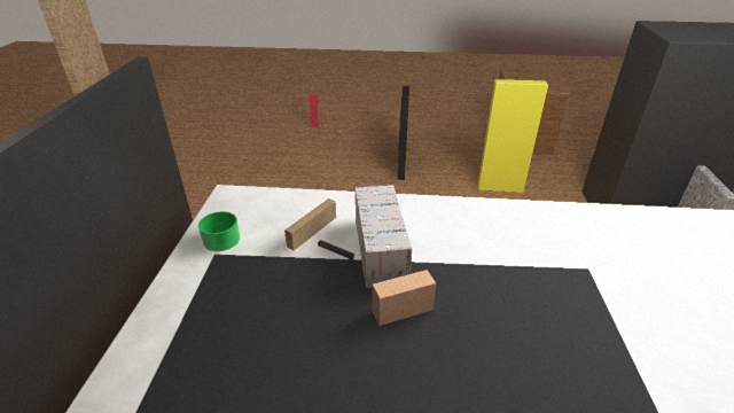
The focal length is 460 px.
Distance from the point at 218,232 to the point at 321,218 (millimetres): 200 millimeters
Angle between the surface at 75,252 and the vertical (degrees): 0 deg
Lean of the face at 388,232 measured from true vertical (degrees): 90 deg
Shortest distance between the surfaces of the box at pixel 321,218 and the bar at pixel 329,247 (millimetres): 26 millimeters
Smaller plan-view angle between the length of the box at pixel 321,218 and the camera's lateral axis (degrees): 55 deg
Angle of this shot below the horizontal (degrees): 35 deg
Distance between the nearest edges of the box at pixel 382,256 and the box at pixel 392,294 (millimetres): 32 millimeters
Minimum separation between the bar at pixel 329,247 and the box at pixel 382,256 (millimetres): 12 millimeters
